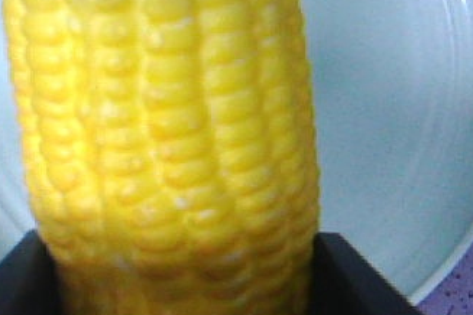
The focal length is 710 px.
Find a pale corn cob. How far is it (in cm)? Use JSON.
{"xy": [154, 26], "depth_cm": 8.8}
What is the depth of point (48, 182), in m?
0.099
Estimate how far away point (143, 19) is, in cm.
8.8
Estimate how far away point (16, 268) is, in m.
0.098
